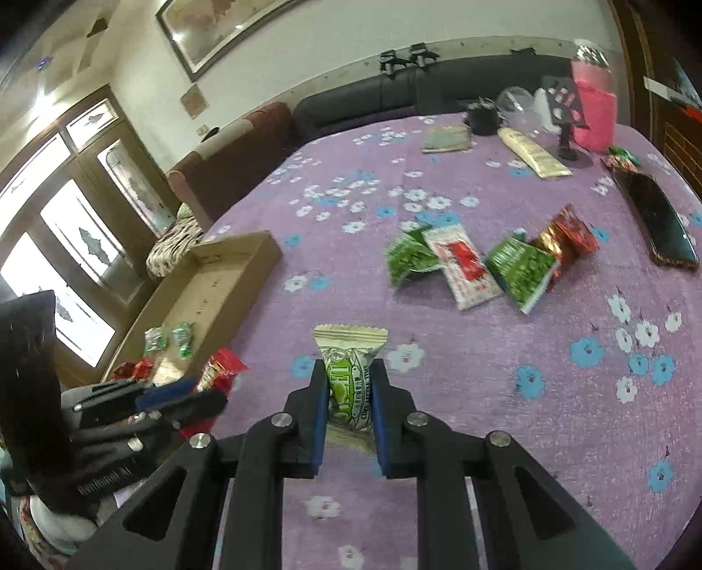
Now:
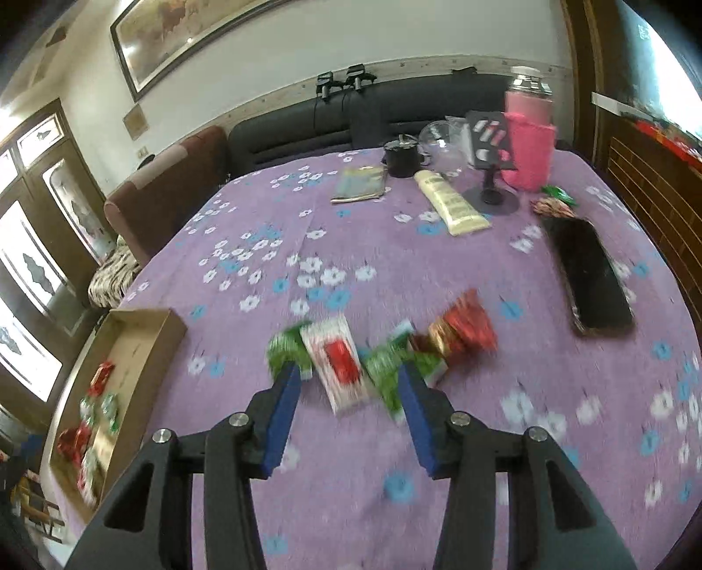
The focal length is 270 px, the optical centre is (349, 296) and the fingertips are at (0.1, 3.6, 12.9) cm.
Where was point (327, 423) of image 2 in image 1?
[451, 320]
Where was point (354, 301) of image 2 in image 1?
[464, 221]
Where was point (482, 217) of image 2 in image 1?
[563, 166]
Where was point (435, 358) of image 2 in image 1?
[551, 256]
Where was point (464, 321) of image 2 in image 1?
[571, 227]
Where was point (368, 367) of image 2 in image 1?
[494, 259]
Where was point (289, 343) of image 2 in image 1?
[412, 242]
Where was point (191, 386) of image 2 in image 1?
[290, 301]
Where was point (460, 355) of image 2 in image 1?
[569, 259]
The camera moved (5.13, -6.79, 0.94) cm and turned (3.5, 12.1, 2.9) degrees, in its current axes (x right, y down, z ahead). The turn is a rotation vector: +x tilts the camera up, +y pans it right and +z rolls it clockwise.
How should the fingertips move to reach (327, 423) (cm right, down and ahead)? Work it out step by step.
Same point in image 1: (451, 320)
Lens distortion: too large to triangulate
Estimated depth ~ 18.5 cm
Right of the camera ~ -1.6 cm
Down from the camera ~ 9.4 cm
Offset = (right, down, depth) - fingertips = (-1.6, 9.4, 18.5) - (0.1, 3.6, 12.9) = (-1.7, 5.8, 5.6) cm
Between the fingers? no
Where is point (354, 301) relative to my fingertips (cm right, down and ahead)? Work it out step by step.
Same point in image 1: (464, 221)
Lens distortion: too large to triangulate
Estimated depth ~ 25.6 cm
Right of the camera = (x - centre x) * depth / focal length = (354 - 349) * 25.6 / 270 = 0.5 cm
Down from the camera = (y - centre y) * depth / focal length = (301 - 296) * 25.6 / 270 = 0.5 cm
Offset = (right, down, depth) - fingertips = (0.5, 0.5, 25.6) - (0.1, 3.6, 12.9) = (0.4, -3.1, 12.7) cm
Between the fingers? no
